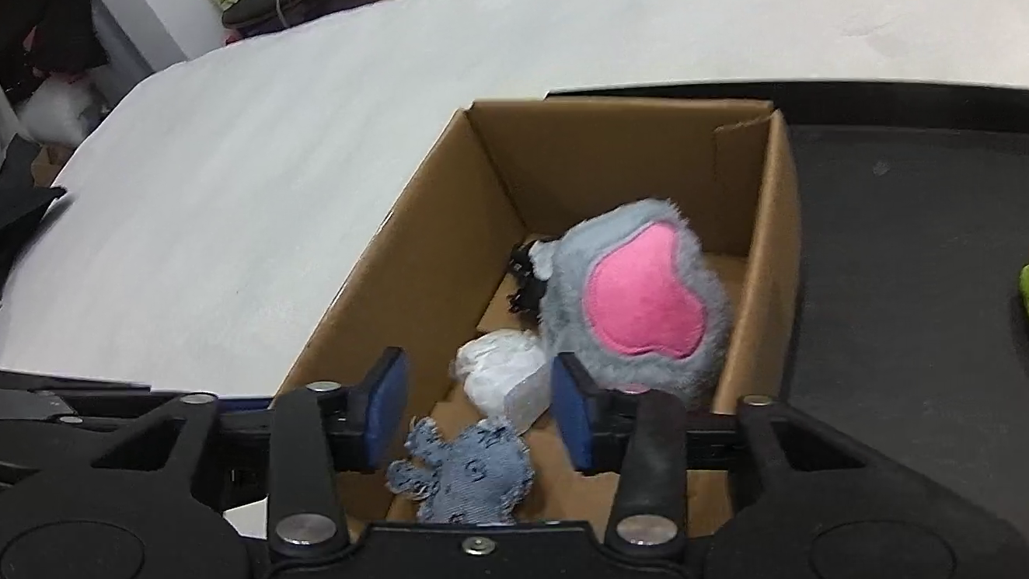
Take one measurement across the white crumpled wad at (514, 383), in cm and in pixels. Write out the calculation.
Real size ~ 4.2 cm
Opposite edges: (482, 336), (538, 418)
Apparent size = sqrt((538 - 482)**2 + (418 - 336)**2) = 99 px
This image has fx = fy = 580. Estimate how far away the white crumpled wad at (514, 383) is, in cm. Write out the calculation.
Distance from the camera = focal length * real size / apparent size = 580 * 4.2 / 99 = 24.6 cm
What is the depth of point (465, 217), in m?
0.27
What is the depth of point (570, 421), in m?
0.11
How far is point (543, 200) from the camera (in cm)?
28.7
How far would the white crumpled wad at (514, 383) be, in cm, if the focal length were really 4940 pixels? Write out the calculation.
Distance from the camera = focal length * real size / apparent size = 4940 * 4.2 / 99 = 209.6 cm
